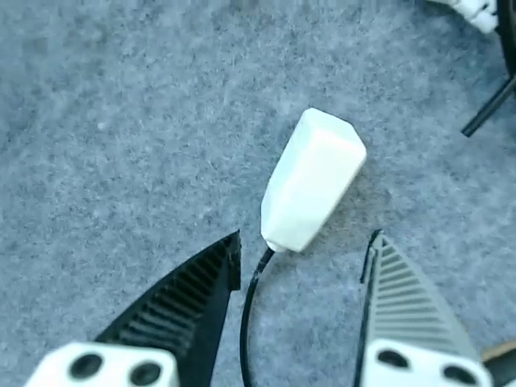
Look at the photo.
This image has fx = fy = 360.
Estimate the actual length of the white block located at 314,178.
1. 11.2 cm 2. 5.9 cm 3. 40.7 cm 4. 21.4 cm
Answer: 2. 5.9 cm
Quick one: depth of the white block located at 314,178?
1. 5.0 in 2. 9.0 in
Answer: 1. 5.0 in
